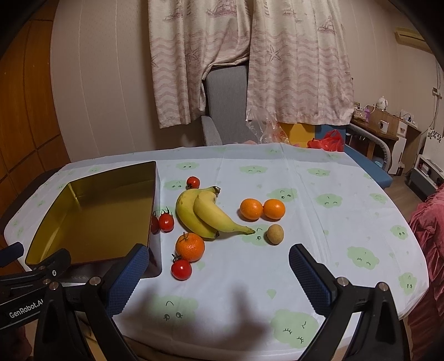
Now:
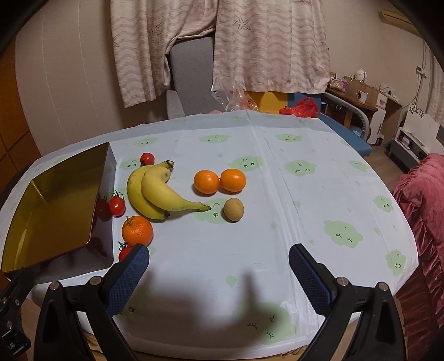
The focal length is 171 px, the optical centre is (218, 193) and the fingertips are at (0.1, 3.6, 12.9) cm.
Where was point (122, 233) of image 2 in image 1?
[176, 246]
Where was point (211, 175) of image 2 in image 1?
[257, 204]
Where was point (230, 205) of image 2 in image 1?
[273, 230]
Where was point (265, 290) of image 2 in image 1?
[300, 302]
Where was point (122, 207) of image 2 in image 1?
[172, 223]
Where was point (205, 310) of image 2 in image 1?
[246, 317]
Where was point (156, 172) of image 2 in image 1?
[208, 196]
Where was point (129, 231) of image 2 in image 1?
[185, 245]
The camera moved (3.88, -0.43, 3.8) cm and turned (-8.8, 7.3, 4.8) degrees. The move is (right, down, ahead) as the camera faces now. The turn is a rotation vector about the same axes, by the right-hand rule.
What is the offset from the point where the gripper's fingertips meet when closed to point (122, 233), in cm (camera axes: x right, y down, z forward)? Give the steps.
Match in image 1: (176, 246)
Lens distortion: too large to triangulate
Depth: about 18.5 cm
Right of the camera: about -12.0 cm
Down from the camera: about 5.0 cm
From the fingertips = (right, down, depth) - fingertips = (-12.0, 5.0, 18.5) - (0.1, 3.6, 12.9) = (-12.1, 1.4, 5.6) cm
Is that point where the fingertips would close? no
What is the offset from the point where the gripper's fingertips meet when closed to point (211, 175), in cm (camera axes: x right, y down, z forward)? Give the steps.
Match in image 1: (257, 204)
Lens distortion: small
With the camera's turn undone = (257, 204) rotated by (8.8, -7.3, -4.8) degrees = (234, 175)
Shift in x = 234 - 211 = 23 px
Pixels from centre = 234 - 218 = 16 px
Depth = (focal length * move right - pixels from centre * move ahead) / shift = (171 * 3.88 - 16 * 3.8) / 23 = (663.48 - 60.8) / 23 = 602.68 / 23 = 26.2 cm
Right of the camera = (x - centre x) * depth / focal length = (211 - 218) * 26.2 / 171 = -1.1 cm
Down from the camera = (y - centre y) * depth / focal length = (175 - 193) * 26.2 / 171 = -2.8 cm
From the fingertips = (right, down, depth) - fingertips = (-1.1, -2.8, 26.2) - (0.1, 3.6, 12.9) = (-1.2, -6.4, 13.3) cm
Is that point where the fingertips would close? no
